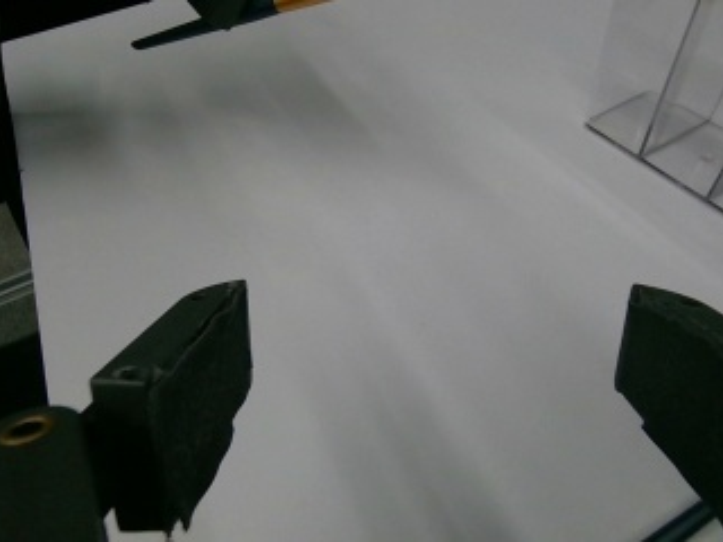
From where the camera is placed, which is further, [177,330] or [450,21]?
[450,21]

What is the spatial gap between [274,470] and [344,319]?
6.9 cm

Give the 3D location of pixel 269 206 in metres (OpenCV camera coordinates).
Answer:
(-0.050, -0.035, 0.272)

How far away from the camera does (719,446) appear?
0.230 feet

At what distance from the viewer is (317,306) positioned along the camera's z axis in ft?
0.741

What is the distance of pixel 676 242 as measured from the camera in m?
0.220

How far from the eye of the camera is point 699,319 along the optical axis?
0.254ft

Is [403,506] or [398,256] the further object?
[398,256]

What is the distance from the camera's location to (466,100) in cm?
31.2

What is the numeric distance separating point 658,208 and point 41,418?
258 mm

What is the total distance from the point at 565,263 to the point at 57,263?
0.259 meters

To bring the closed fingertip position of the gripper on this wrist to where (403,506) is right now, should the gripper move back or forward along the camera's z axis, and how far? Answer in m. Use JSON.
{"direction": "forward", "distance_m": 0.056}

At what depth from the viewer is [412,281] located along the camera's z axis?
22.7cm

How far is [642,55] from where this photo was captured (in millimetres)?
228

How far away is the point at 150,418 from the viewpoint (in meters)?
0.065

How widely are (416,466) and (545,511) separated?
4.5 cm

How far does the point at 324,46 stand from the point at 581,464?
337 millimetres

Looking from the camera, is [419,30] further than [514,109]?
Yes

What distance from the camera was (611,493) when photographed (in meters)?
0.160

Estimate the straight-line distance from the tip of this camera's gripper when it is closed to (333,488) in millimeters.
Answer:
97

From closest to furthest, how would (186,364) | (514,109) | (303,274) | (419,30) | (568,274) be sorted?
1. (186,364)
2. (568,274)
3. (303,274)
4. (514,109)
5. (419,30)

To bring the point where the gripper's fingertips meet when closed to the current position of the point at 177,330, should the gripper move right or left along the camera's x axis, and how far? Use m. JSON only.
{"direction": "left", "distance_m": 0.043}

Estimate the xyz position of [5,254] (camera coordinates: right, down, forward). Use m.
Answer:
(-0.907, -0.043, 1.288)

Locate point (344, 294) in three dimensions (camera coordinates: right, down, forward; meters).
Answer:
(-0.008, 0.011, 0.228)

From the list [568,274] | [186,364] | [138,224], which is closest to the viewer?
[186,364]

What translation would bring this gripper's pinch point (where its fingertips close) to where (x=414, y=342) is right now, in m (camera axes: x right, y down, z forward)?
(0.008, 0.022, 0.095)

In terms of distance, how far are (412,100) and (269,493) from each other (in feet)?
0.812
